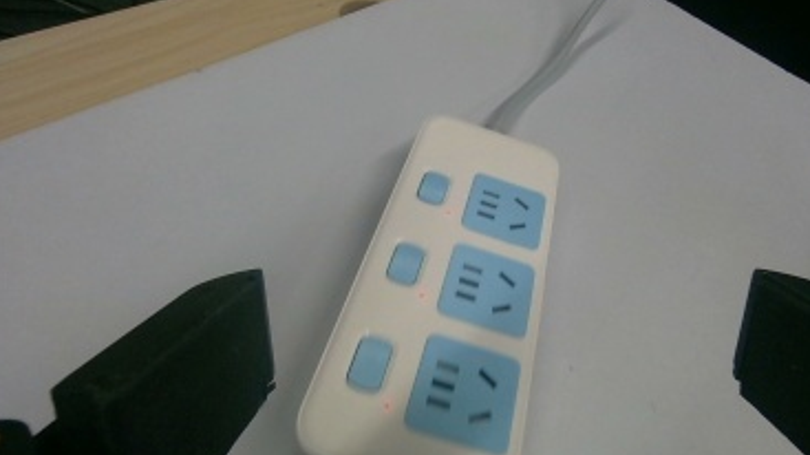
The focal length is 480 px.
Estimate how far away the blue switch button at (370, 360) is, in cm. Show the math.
Physical size ≈ 1.7 cm
Endpoints: (362, 387), (378, 339)
Apparent size = √((378 - 362)² + (387 - 339)²) = 51 px
Distance from the camera = focal length · physical size / apparent size = 480 · 1.7 / 51 = 16.0 cm
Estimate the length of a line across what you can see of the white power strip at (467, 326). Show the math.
Physical size ≈ 7.0 cm
Endpoints: (342, 309), (535, 336)
Apparent size = √((535 - 342)² + (336 - 309)²) = 195 px
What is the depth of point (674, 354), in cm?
22.4
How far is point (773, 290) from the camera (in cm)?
8.0
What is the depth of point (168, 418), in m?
0.062
